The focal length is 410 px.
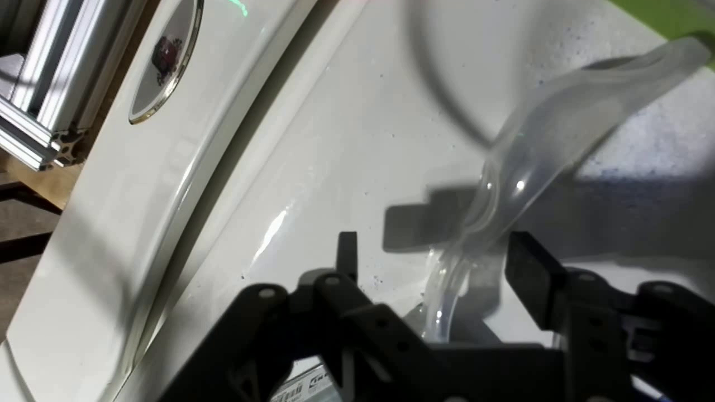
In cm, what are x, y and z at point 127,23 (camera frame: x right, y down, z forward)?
(-16.4, -12.6, 28.7)

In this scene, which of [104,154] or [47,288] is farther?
[47,288]

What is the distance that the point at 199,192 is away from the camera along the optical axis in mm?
226

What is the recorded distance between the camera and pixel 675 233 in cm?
16.3

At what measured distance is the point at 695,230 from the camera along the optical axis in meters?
0.162

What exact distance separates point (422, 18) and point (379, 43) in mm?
20

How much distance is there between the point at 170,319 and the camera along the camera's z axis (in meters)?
0.237

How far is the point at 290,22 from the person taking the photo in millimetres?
192

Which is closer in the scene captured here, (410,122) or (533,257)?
(533,257)

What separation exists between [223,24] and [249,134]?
5.7 cm

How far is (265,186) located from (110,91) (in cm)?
19.7

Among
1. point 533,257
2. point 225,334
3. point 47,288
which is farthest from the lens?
point 47,288

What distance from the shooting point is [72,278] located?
28.5cm

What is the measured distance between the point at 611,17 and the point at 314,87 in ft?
0.388

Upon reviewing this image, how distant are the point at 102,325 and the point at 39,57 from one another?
0.627 feet

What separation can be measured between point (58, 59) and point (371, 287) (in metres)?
0.273

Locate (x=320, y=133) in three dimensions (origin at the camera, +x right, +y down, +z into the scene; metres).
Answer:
(-0.018, -0.032, 0.186)

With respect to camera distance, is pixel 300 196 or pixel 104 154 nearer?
pixel 300 196

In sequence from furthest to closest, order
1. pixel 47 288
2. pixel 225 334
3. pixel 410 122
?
pixel 47 288
pixel 410 122
pixel 225 334

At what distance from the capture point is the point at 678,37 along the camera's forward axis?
143 millimetres

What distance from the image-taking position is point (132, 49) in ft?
0.974

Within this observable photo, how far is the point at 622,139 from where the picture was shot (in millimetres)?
157

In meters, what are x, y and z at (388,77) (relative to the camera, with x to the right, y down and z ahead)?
(0.012, -0.053, 0.172)
